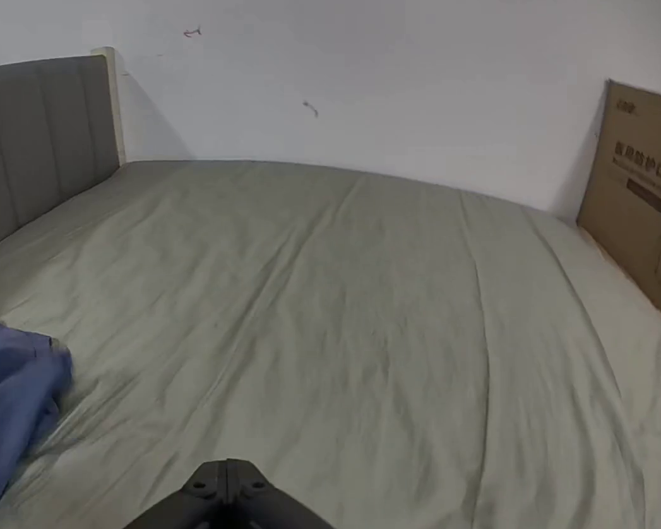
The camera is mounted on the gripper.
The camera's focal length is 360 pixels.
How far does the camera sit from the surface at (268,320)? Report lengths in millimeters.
About 394 mm from the camera.

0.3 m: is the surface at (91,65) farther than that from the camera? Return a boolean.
true

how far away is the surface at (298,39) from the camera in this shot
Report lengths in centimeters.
Its depth is about 88.1 cm.

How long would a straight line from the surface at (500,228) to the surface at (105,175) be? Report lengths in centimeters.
The distance is about 105.4 cm.

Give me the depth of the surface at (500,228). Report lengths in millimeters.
It's 809 mm away.

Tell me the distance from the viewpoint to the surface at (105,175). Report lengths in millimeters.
The surface at (105,175) sits about 878 mm away.

